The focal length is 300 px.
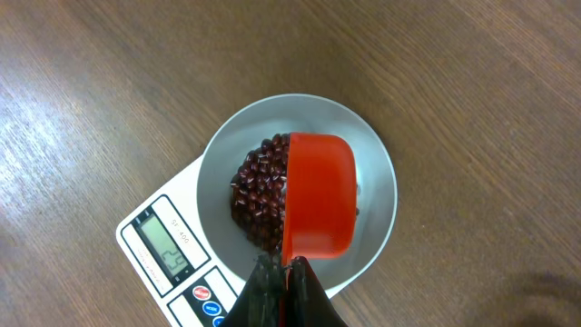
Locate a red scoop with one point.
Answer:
(318,194)

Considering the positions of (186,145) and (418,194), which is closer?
(418,194)

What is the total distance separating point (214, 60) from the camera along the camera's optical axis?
283 mm

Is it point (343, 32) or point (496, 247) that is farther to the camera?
point (343, 32)

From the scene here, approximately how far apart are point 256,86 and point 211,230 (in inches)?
5.85

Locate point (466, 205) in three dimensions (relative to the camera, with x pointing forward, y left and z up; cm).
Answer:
(24.7, -15.1, -3.6)

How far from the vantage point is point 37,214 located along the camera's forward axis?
27.4cm

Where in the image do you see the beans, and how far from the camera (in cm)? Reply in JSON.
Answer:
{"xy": [259, 194], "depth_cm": 21.2}

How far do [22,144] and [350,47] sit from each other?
33.1cm

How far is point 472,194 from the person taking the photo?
0.815ft

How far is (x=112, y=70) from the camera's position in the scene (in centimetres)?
28.9

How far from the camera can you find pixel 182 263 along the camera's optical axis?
23.9 centimetres

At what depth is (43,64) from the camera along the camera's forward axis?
29.6 centimetres

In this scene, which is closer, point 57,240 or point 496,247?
point 496,247

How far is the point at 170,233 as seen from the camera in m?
0.242

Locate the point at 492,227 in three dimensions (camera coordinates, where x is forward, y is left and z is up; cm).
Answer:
(24.4, -17.0, -5.4)

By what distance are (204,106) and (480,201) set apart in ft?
0.844

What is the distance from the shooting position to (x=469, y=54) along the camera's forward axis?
0.873ft

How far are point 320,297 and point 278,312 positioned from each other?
1.0 centimetres
